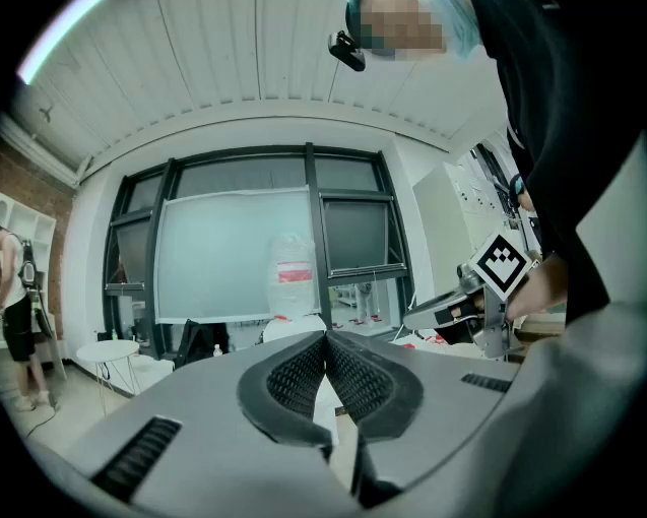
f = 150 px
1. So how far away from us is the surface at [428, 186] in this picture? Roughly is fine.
The surface at [428, 186] sits about 4ft away.
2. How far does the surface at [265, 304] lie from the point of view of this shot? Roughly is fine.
It's roughly 4ft from the lens.
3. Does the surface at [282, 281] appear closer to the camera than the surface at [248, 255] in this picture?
Yes.
